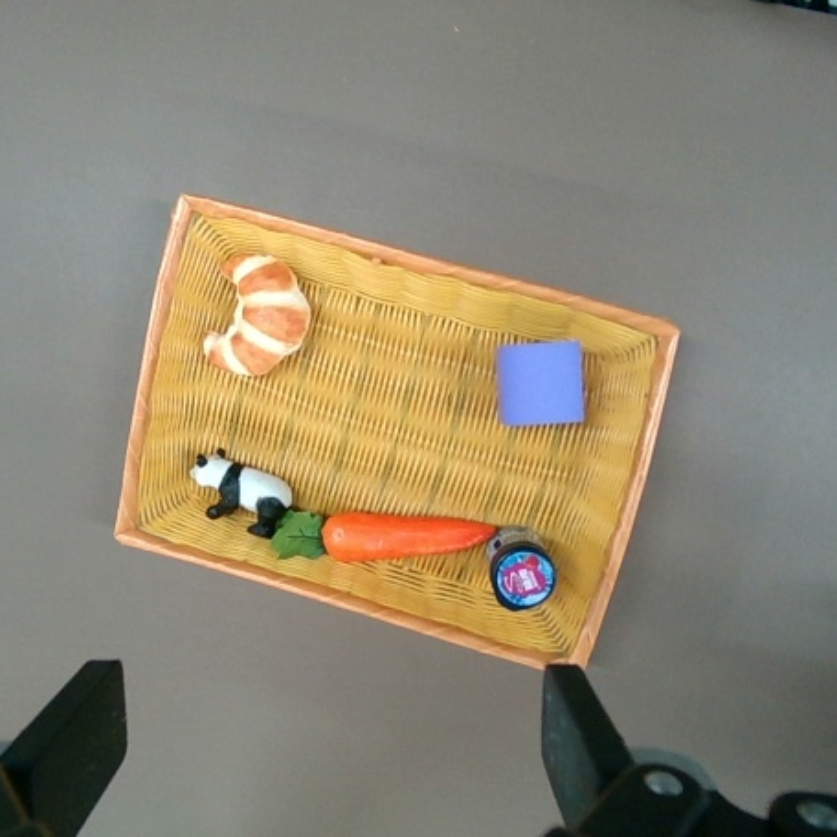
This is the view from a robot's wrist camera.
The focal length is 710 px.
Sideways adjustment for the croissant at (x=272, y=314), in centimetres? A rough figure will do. Looks like 7 centimetres to the left.
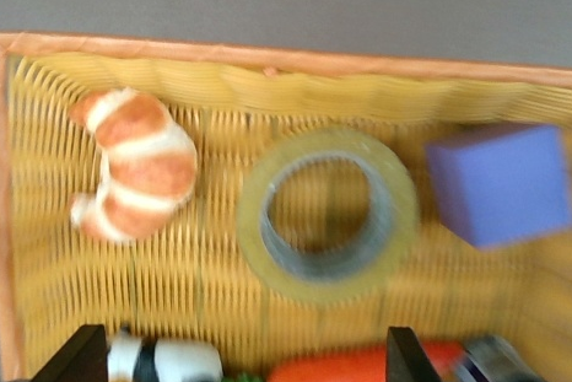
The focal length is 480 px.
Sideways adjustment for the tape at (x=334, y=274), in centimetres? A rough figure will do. Looks like 5 centimetres to the right.
